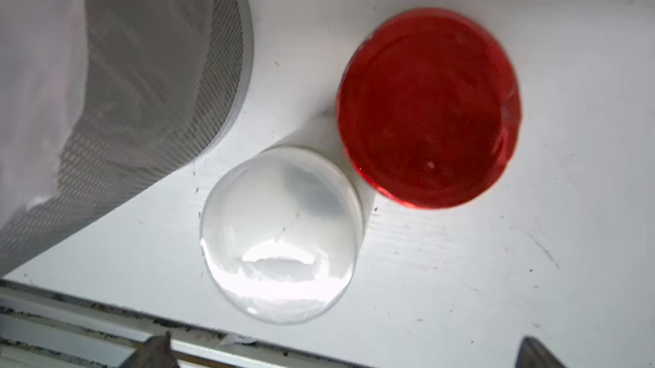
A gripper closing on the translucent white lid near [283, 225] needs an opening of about 0.063 meters.
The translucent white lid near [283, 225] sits 0.150 meters from the camera.
